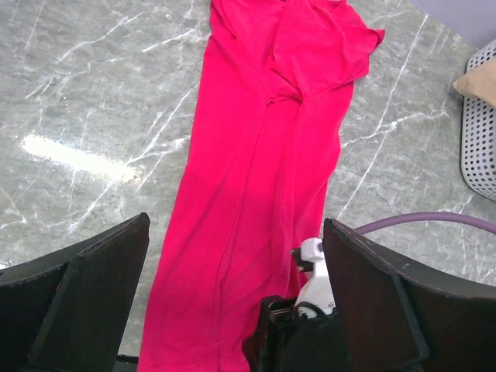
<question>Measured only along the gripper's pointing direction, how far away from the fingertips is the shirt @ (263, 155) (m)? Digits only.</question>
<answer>0.229</answer>
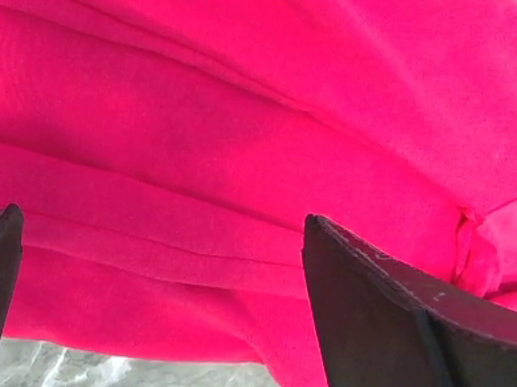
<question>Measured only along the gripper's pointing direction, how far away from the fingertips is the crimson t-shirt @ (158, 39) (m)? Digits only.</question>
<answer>0.075</answer>
